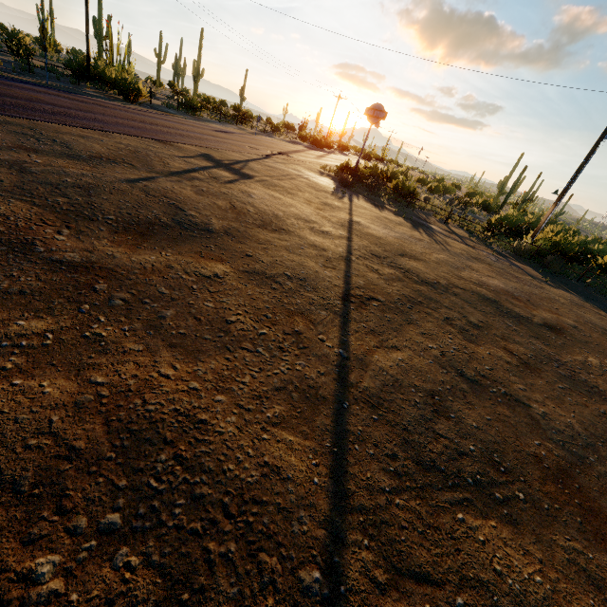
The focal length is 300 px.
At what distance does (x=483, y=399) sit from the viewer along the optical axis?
4.36 metres

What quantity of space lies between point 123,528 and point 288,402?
5.49 ft

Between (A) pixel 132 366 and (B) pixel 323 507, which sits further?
(A) pixel 132 366

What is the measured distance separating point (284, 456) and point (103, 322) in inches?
95.0

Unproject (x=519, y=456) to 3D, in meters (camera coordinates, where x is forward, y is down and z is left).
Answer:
(3.63, 1.83, -2.58)

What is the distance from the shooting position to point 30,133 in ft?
24.7

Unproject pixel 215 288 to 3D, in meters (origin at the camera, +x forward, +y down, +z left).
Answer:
(4.59, -0.22, 1.33)

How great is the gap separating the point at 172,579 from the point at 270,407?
4.83 feet

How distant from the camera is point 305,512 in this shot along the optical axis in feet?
7.73

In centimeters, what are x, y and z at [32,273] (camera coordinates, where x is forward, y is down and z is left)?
(358, -35, 320)

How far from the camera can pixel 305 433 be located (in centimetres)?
297

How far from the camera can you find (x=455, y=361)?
16.1 ft

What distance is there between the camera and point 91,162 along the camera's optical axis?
23.3 feet

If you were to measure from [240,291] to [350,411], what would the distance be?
246 centimetres

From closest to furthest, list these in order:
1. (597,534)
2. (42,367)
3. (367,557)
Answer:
1. (367,557)
2. (42,367)
3. (597,534)

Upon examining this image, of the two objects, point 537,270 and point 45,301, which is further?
point 537,270

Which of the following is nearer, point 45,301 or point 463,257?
point 45,301

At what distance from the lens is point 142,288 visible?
13.2 ft

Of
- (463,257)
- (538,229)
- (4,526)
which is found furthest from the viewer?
(538,229)

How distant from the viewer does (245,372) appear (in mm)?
3359

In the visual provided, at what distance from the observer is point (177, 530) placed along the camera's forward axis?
202cm

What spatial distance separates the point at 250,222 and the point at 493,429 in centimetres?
622

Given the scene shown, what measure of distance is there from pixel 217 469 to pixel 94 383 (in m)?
1.35
